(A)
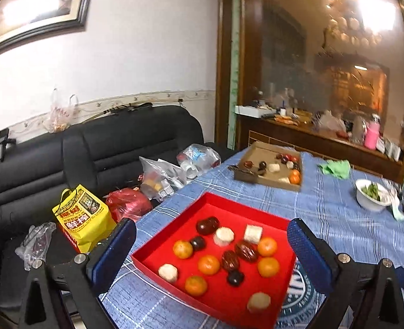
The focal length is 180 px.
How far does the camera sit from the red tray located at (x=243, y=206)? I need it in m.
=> 0.373
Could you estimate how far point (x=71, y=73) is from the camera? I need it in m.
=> 0.863
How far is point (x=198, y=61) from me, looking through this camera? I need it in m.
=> 1.502
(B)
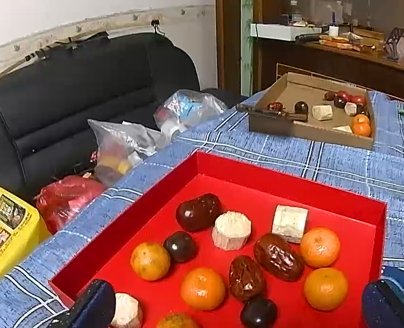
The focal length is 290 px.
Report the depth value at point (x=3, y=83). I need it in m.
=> 0.872
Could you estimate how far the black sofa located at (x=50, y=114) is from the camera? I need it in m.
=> 0.958
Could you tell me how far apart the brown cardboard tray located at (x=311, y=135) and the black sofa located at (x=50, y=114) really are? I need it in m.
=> 0.913
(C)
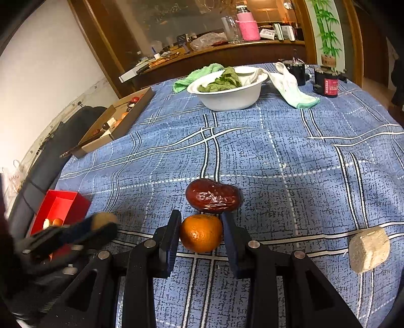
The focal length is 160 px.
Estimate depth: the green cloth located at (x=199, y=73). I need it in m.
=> 0.412
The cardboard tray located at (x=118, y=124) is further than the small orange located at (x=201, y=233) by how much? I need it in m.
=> 0.241
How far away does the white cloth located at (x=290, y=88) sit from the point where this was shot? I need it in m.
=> 0.212
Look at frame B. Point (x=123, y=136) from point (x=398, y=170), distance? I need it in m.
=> 0.755
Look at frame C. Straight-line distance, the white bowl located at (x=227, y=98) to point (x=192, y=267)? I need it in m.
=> 0.231
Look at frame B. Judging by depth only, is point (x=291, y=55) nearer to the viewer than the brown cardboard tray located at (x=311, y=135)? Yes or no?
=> No
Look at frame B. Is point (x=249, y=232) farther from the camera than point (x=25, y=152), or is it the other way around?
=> point (x=25, y=152)
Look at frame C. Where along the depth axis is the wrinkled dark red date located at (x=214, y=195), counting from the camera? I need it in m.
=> 0.132
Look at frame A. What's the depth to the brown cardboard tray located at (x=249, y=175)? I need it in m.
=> 0.492
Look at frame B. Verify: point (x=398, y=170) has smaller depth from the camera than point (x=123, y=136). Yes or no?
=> Yes
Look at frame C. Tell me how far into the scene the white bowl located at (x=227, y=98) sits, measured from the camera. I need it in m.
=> 0.221
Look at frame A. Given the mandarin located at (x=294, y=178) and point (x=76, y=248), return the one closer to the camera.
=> mandarin located at (x=294, y=178)
